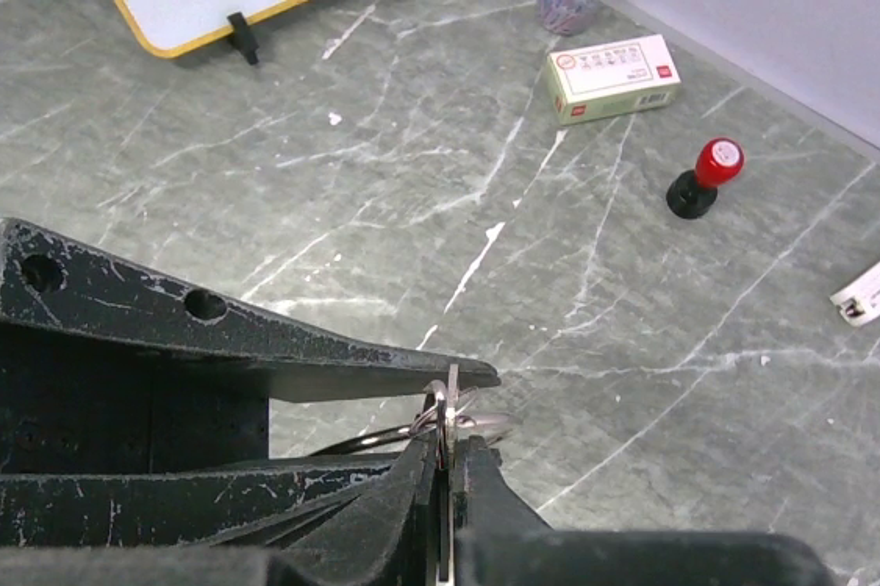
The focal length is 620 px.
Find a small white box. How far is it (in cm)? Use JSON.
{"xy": [613, 78], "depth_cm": 55.1}
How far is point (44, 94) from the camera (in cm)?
52.7
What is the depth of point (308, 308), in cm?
50.4
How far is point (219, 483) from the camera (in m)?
0.136
